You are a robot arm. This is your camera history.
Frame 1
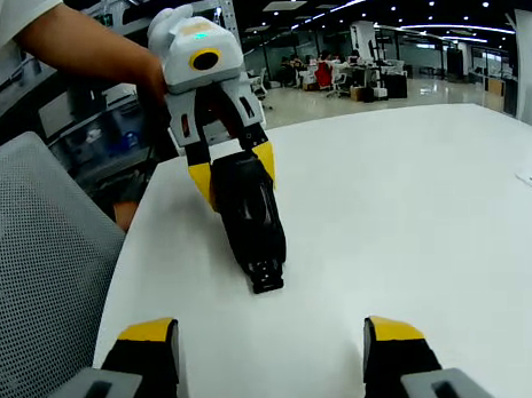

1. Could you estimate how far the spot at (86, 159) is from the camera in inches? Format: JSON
{"estimate_in": 42.0}
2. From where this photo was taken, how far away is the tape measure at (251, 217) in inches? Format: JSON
{"estimate_in": 6.9}
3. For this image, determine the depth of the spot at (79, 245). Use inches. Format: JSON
{"estimate_in": 8.4}
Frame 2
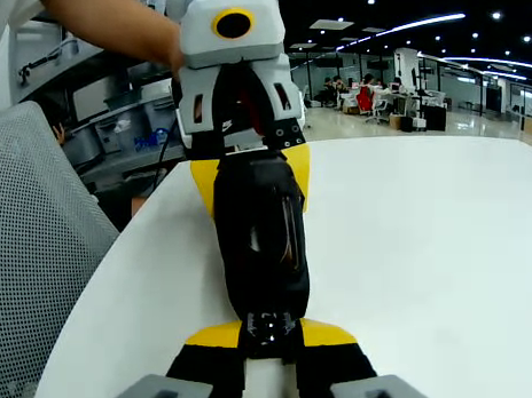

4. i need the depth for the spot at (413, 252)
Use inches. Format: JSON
{"estimate_in": 6.4}
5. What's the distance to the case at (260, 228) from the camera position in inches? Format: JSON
{"estimate_in": 4.3}
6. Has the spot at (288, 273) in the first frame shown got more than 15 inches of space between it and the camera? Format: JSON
{"estimate": false}
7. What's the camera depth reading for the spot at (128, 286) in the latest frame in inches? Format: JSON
{"estimate_in": 6.5}
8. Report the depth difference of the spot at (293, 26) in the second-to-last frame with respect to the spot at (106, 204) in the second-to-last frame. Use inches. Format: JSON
{"estimate_in": 153.9}
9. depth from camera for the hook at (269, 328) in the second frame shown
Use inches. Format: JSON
{"estimate_in": 4.0}
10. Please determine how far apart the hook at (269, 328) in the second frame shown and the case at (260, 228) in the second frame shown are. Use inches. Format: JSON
{"estimate_in": 1.9}
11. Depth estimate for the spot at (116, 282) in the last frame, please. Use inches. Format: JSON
{"estimate_in": 6.7}
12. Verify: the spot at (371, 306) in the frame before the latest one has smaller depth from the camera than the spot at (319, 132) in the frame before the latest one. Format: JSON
{"estimate": true}
